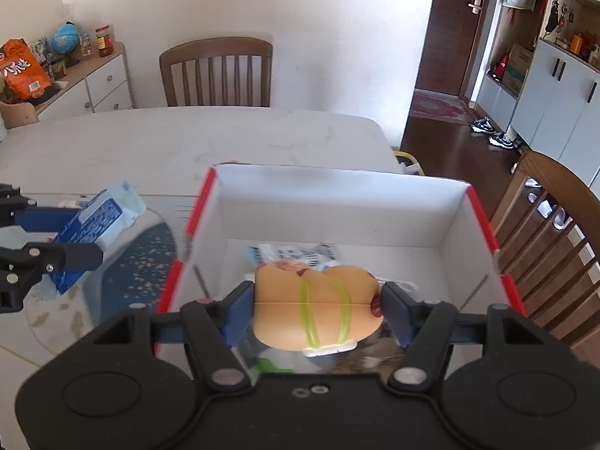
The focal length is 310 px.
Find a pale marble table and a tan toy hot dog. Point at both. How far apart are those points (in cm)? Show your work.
Pale marble table: pixel (203, 135), depth ≈ 53.9 cm
Tan toy hot dog: pixel (317, 301), depth ≈ 13.2 cm
Offset in the image plane ≈ 28.7 cm
Depth offset = 53.9 - 13.2 = 40.7 cm
Distance = sqrt(offset in the image plane^2 + depth offset^2) = sqrt(28.7^2 + 40.7^2) = 49.8 cm
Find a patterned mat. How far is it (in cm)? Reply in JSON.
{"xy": [132, 264], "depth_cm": 32.8}
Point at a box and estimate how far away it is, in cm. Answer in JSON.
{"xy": [340, 197], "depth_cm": 32.7}
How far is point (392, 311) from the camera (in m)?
0.118
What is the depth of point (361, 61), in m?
1.144
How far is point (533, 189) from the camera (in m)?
1.785
